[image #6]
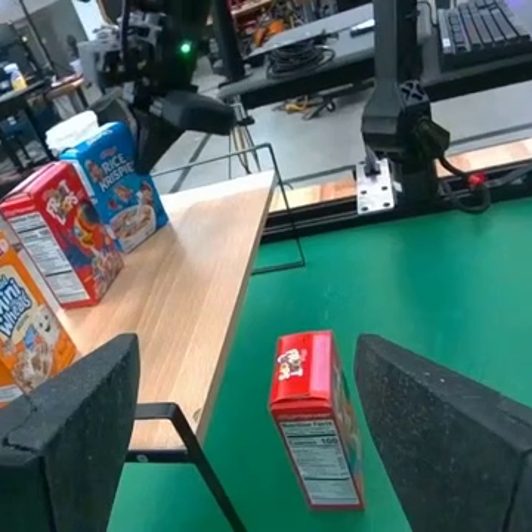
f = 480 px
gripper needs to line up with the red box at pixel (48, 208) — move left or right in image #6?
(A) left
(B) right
A
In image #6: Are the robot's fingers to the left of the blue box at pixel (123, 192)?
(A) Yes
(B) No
B
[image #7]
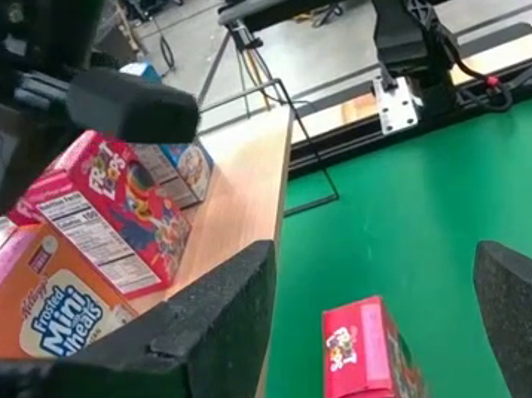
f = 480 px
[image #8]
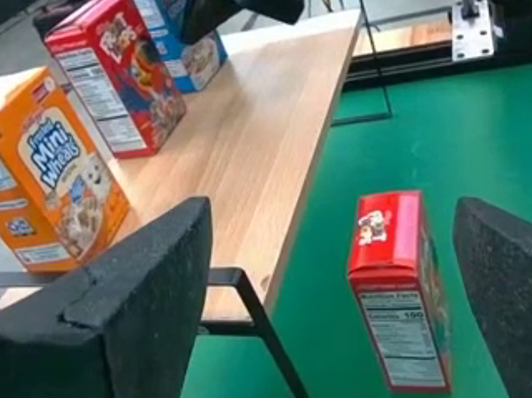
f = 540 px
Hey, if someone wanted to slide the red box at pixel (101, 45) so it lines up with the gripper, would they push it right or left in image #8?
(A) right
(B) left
A
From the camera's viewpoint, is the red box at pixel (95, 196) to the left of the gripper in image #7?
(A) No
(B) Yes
B
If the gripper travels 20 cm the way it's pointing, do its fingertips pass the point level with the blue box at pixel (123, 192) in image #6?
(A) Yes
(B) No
B
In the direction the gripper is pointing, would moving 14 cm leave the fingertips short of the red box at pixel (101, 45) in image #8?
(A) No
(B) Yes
B
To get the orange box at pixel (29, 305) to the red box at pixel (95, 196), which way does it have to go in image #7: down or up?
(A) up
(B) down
A
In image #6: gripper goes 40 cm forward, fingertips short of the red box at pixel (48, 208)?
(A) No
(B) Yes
A
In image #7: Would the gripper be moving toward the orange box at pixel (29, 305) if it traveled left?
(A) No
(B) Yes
B
